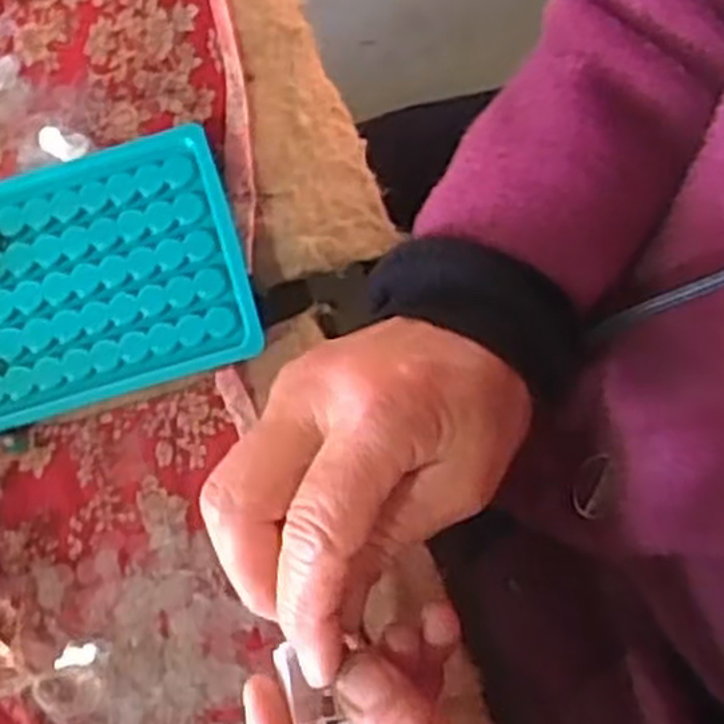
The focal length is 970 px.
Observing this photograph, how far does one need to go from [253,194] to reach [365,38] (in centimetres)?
76.8

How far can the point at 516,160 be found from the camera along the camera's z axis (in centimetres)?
35.2

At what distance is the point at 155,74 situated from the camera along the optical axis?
15.87 inches

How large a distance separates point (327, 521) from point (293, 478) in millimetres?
24

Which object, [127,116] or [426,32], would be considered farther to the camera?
[426,32]

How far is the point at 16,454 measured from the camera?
1.256ft

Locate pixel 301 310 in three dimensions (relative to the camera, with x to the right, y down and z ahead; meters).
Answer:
(-0.025, -0.022, 0.400)

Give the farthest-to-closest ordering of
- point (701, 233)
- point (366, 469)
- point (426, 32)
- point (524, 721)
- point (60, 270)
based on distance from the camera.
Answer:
point (426, 32), point (524, 721), point (60, 270), point (701, 233), point (366, 469)

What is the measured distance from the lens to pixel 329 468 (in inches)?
11.48

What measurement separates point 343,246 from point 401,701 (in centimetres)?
17.6

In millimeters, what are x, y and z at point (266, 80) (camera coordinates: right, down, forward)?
(-40, -119, 400)

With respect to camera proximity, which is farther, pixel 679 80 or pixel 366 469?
pixel 679 80

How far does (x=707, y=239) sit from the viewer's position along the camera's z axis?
33.3cm

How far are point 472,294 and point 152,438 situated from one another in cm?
14.7

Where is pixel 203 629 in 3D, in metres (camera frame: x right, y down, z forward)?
(-0.061, 0.103, 0.387)

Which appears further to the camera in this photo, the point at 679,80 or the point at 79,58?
the point at 79,58

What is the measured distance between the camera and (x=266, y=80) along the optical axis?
40.0cm

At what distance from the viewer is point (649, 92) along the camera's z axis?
34.9 centimetres

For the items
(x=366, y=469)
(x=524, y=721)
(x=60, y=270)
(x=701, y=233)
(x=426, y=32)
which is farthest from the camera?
(x=426, y=32)

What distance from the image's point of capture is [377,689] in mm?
308

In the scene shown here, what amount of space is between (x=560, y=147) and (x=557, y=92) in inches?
0.96

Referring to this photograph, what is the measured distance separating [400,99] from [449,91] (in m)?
0.060

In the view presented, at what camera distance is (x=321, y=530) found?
0.947 feet
